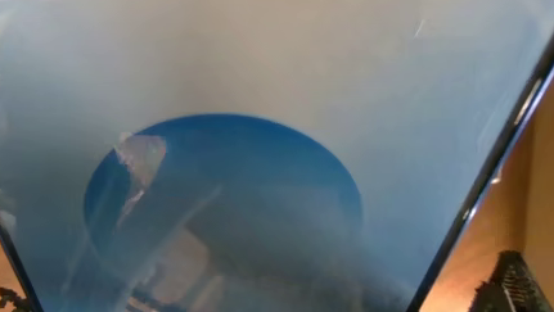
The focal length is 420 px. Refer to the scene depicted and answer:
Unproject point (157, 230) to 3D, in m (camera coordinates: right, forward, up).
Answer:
(-0.023, 0.078, -0.014)

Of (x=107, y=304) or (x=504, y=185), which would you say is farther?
(x=504, y=185)

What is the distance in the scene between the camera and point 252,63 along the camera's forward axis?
6.5 centimetres

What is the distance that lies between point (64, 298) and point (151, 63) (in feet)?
0.178

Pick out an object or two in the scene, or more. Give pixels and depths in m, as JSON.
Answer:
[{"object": "phone", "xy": [228, 191], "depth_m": 0.075}]

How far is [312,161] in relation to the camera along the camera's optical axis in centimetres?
7.4

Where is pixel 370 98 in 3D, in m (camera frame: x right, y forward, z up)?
(0.015, 0.070, 0.009)

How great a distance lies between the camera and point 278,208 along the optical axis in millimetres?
78

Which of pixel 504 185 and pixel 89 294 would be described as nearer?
pixel 89 294

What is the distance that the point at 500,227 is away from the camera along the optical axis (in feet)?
2.574

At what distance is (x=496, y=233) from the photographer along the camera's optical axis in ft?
2.558

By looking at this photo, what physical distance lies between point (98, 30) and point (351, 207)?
2.06 inches

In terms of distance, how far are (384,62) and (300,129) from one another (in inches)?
0.65

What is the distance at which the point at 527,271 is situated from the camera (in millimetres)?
415

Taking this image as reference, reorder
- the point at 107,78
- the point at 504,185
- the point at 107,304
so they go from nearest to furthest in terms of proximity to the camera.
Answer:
1. the point at 107,78
2. the point at 107,304
3. the point at 504,185

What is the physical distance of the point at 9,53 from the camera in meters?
0.060

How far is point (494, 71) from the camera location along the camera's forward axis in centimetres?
6.9

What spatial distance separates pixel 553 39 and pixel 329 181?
0.039 metres
